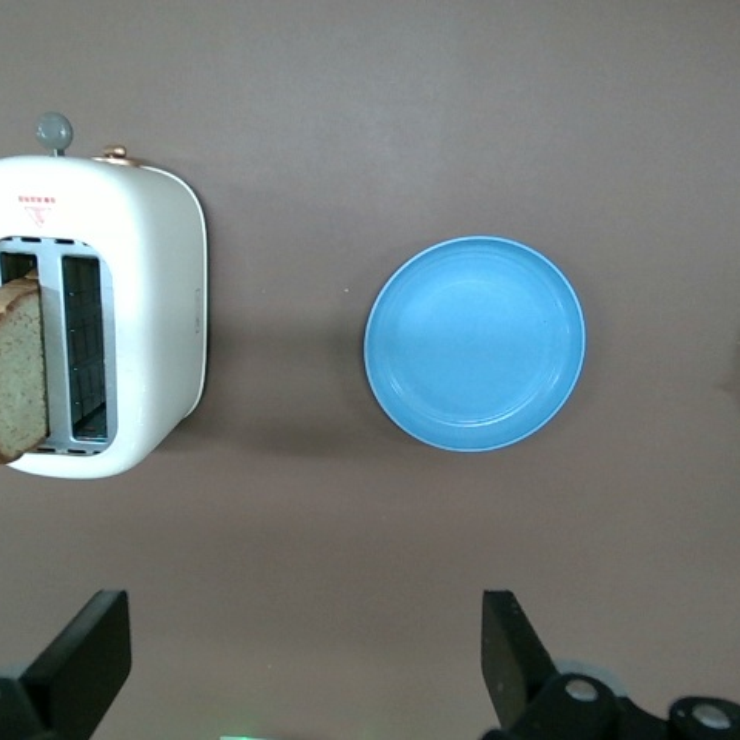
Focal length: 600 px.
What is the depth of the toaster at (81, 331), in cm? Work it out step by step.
Real span ≈ 21.8 cm
Edges: (81, 158), (81, 477)
Apparent span = 477 - 158 = 319 px
Depth = focal length × real span / apparent span = 600 × 21.8 / 319 = 41.0 cm
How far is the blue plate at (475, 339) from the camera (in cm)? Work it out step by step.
Real span ≈ 19.8 cm
Edges: (364, 343), (585, 343)
Apparent span = 585 - 364 = 221 px
Depth = focal length × real span / apparent span = 600 × 19.8 / 221 = 53.8 cm
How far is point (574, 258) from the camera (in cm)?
53.8
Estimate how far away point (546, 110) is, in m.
0.507
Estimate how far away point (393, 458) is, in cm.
59.2
